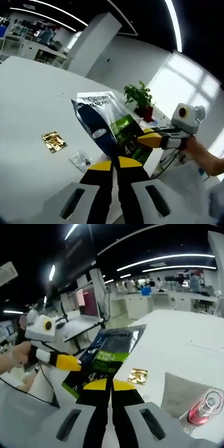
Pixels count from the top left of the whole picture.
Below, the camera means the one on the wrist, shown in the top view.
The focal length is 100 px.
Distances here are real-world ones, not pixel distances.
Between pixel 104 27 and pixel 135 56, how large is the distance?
134.2 cm

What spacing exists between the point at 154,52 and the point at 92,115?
3.145m

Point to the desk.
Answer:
[16, 116]

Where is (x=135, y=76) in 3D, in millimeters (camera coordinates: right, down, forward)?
(682, -1020, 2685)

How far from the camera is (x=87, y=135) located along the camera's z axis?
1.199 ft

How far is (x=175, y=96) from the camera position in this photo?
211.4cm

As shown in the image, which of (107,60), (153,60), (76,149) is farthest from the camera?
(107,60)

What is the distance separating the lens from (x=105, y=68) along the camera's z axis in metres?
3.242

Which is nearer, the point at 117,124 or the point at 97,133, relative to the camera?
the point at 97,133

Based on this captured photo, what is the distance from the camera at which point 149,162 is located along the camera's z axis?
454 mm

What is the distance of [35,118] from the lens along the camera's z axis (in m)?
0.260

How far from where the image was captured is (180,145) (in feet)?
0.571

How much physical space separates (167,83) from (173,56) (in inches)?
35.46

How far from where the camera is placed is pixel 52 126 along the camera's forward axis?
0.953ft

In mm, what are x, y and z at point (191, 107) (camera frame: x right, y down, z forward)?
(195, -10, 183)

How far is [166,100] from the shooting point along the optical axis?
224.1 cm

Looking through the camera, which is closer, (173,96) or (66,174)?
(66,174)

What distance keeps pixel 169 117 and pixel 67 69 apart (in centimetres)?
305.3

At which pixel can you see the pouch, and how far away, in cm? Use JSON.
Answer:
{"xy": [107, 126], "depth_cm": 13.0}
